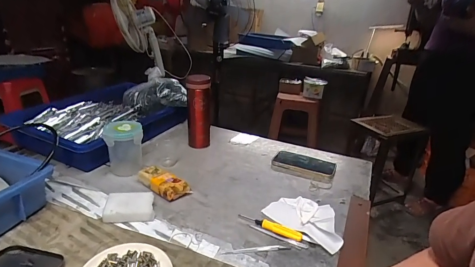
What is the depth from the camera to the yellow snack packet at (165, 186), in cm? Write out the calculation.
Opposite edges: (144, 167), (189, 194)
Actual size parallel to the image plane: about 10.9 cm
Apparent size = sqrt((189 - 144)^2 + (194 - 167)^2) = 52 px
Focal length: about 290 px
Depth = focal length * actual size / apparent size = 290 * 10.9 / 52 = 60.8 cm
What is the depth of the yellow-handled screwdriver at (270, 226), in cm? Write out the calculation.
Opposite edges: (238, 214), (302, 239)
Actual size parallel to the image plane: about 12.0 cm
Apparent size = sqrt((302 - 238)^2 + (239 - 214)^2) = 69 px
Depth = focal length * actual size / apparent size = 290 * 12.0 / 69 = 50.4 cm
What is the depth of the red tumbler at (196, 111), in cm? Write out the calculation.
Opposite edges: (198, 74), (197, 148)
Actual size parallel to the image plane: about 19.3 cm
Apparent size = sqrt((198 - 197)^2 + (148 - 74)^2) = 74 px
Depth = focal length * actual size / apparent size = 290 * 19.3 / 74 = 75.6 cm
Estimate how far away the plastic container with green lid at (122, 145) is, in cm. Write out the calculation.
Opposite edges: (122, 120), (122, 176)
Actual size parallel to the image plane: about 12.2 cm
Apparent size = 176 - 120 = 56 px
Depth = focal length * actual size / apparent size = 290 * 12.2 / 56 = 63.2 cm
